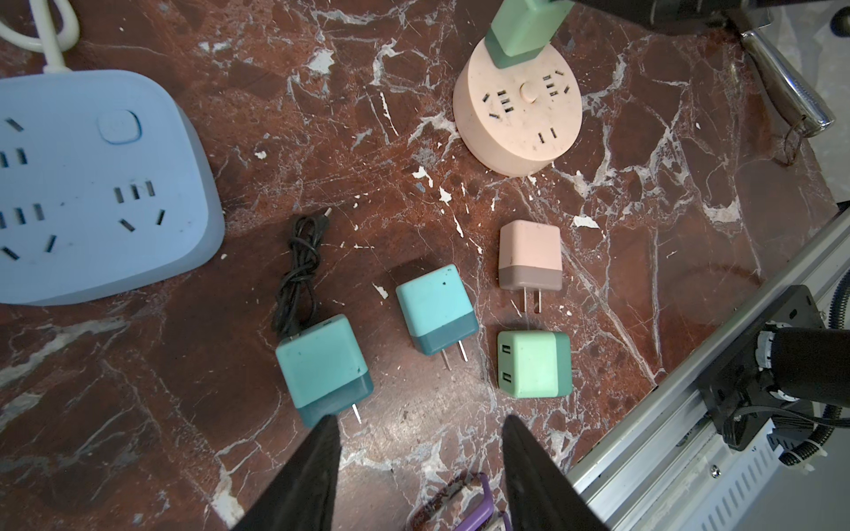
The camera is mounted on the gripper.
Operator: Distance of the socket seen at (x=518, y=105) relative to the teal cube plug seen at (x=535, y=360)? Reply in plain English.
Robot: The distance of the teal cube plug seen at (x=535, y=360) from the socket seen at (x=518, y=105) is about 172 mm.
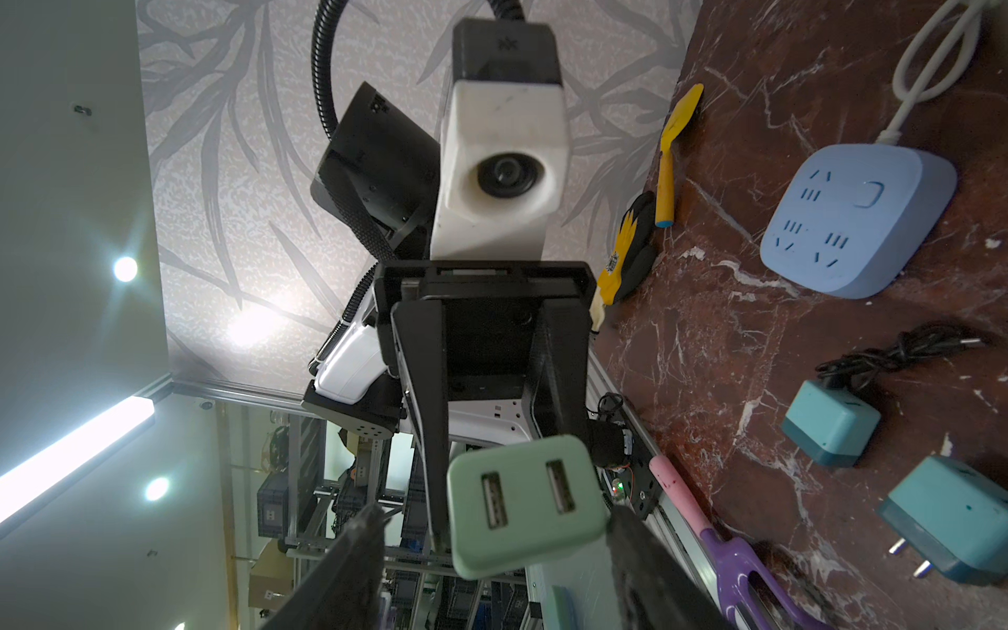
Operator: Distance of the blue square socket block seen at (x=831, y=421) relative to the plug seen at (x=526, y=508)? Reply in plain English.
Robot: The distance of the plug seen at (x=526, y=508) from the blue square socket block seen at (x=831, y=421) is about 276 mm.
